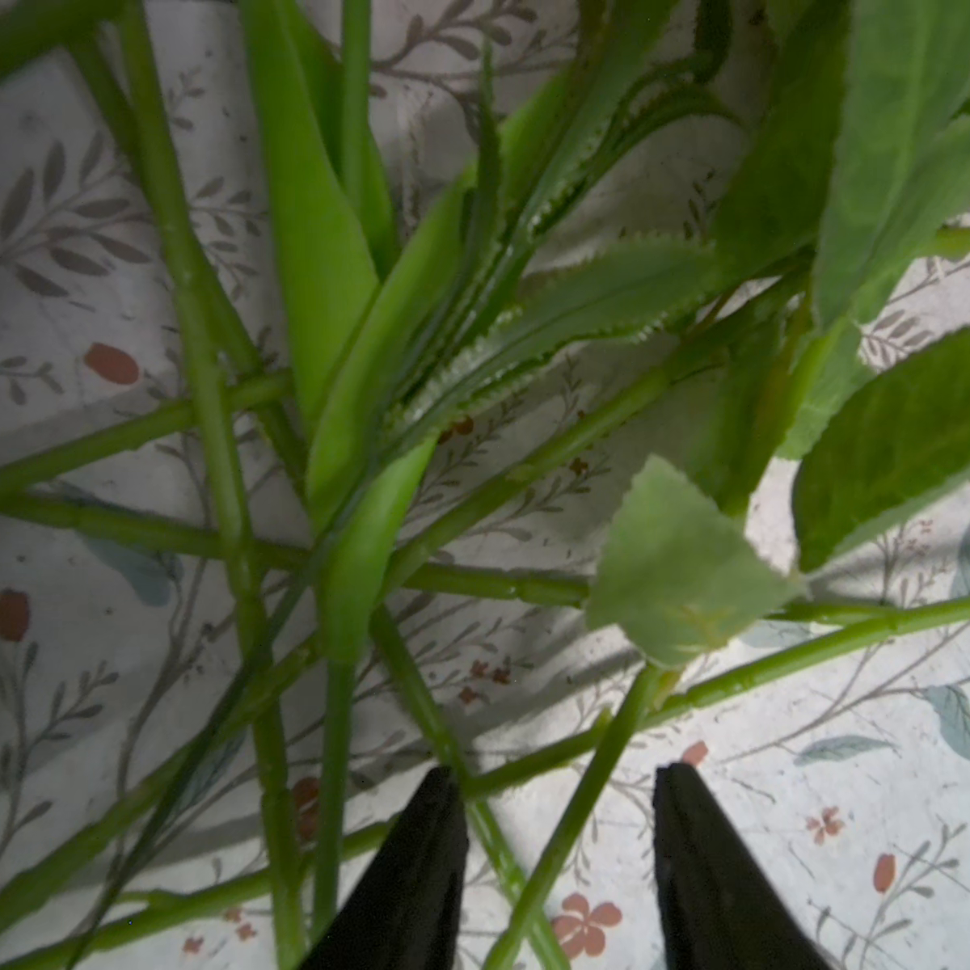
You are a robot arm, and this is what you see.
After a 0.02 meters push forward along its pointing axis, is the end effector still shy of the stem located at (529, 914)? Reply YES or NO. NO
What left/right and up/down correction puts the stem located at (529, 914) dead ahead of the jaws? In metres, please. Slide 0.006 meters to the left and 0.056 meters down.
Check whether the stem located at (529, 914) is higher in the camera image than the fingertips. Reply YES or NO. NO.
